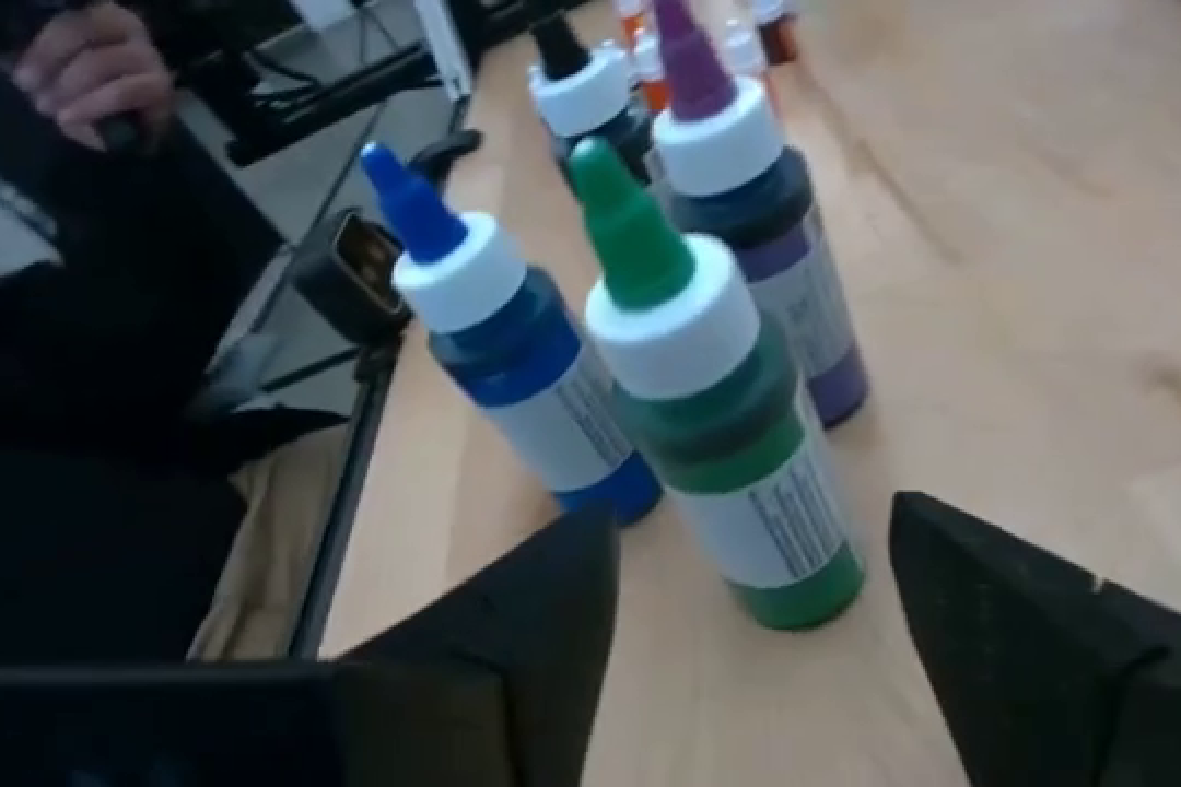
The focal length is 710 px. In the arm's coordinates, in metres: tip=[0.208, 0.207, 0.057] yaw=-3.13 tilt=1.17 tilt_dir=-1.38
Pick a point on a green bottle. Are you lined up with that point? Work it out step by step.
Green bottle: at (718, 418)
Where the gripper would land if lowered straight down: (864, 695)
Error right in the image ≈ -0.007 m
Error up in the image ≈ 0.023 m
Image right, in the arm's axes = (cos(yaw), sin(yaw)) = (cos(-3.13), sin(-3.13)) = (-1.000, -0.012)
Image up, in the arm's axes = (-sin(yaw), cos(yaw)) = (0.012, -1.000)
Move = error right · image right + error up · image up = -0.007 · (-1.000, -0.012) + 0.023 · (0.012, -1.000) = (0.007, -0.023) m
Target = tip + move = (0.208, 0.207) + (0.007, -0.023) = (0.215, 0.184) m
Length of the move = √(0.007² + (-0.023)²) = 0.024 m
Lined up (within 0.02 m)? 0.024 ≥ 0.02, so no
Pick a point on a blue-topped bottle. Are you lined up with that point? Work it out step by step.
Blue-topped bottle: at (484, 298)
Where the gripper would land if lowered straight down: (864, 695)
Error right in the image ≈ -0.056 m
Error up in the image ≈ 0.064 m
Image right, in the arm's axes = (cos(yaw), sin(yaw)) = (cos(-3.13), sin(-3.13)) = (-1.000, -0.012)
Image up, in the arm's axes = (-sin(yaw), cos(yaw)) = (0.012, -1.000)
Move = error right · image right + error up · image up = -0.056 · (-1.000, -0.012) + 0.064 · (0.012, -1.000) = (0.057, -0.063) m
Target = tip + move = (0.208, 0.207) + (0.057, -0.063) = (0.265, 0.144) m
Length of the move = √(0.057² + (-0.063)²) = 0.085 m
Lined up (within 0.02 m)? 0.085 ≥ 0.02, so no
